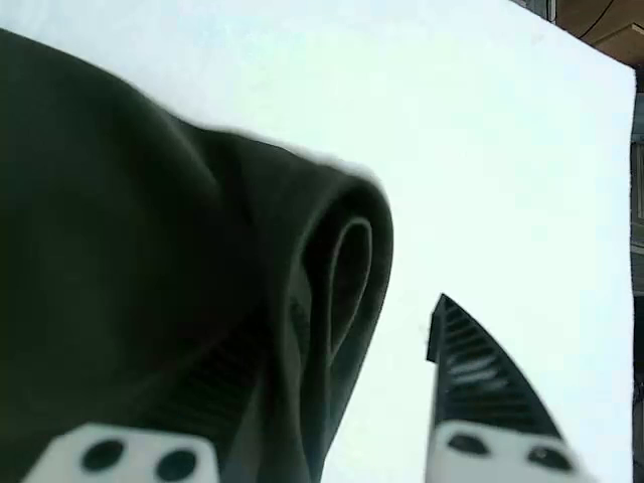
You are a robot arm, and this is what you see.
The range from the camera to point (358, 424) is 219 mm.
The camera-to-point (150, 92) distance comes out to 191 mm.
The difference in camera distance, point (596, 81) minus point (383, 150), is 90 mm.
